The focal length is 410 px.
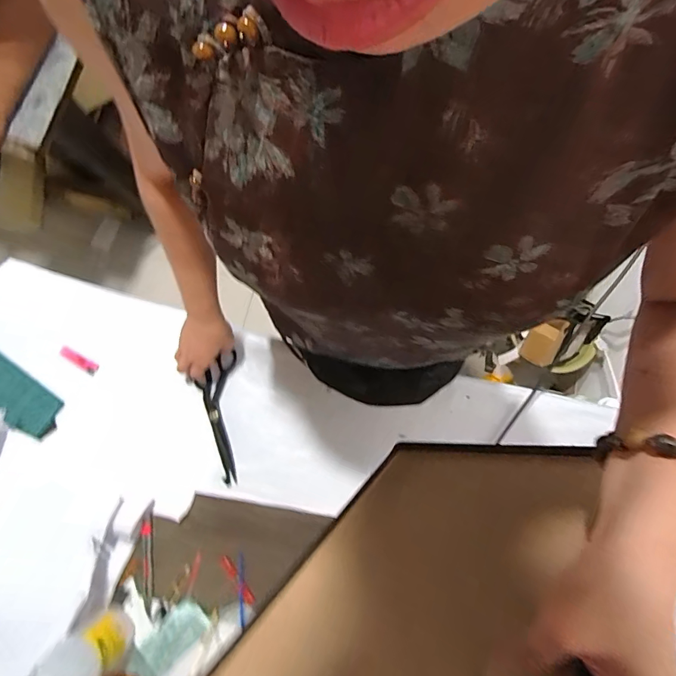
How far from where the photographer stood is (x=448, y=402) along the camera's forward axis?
0.73 m

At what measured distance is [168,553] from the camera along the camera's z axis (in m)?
0.68

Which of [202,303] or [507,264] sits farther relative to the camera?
[202,303]

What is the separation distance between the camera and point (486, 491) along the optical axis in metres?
0.42

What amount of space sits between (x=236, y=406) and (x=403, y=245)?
1.833ft

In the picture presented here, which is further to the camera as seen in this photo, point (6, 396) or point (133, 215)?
point (133, 215)

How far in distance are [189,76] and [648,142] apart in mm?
214

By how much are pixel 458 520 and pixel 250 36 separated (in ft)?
1.36

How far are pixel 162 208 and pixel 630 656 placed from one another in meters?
0.53

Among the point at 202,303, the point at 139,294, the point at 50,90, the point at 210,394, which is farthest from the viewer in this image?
the point at 139,294

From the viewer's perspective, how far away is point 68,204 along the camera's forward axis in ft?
4.86

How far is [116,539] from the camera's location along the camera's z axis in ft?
2.23

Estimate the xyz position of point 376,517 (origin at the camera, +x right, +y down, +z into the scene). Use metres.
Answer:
(0.041, 0.194, 0.444)

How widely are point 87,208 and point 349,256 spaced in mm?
1667

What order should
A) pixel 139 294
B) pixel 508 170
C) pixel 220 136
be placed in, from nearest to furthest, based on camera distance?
pixel 508 170 → pixel 220 136 → pixel 139 294

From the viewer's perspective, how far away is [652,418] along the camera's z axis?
272 mm

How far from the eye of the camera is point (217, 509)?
702 millimetres

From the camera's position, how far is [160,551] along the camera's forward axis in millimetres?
685

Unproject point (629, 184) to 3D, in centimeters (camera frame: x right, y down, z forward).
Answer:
(14.0, -7.4, 19.8)

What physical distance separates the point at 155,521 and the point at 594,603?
673 mm

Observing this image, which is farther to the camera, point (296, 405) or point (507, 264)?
point (296, 405)

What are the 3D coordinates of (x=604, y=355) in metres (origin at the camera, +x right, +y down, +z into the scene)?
(0.786, 0.052, 1.216)

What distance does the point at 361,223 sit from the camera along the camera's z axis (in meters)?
0.23
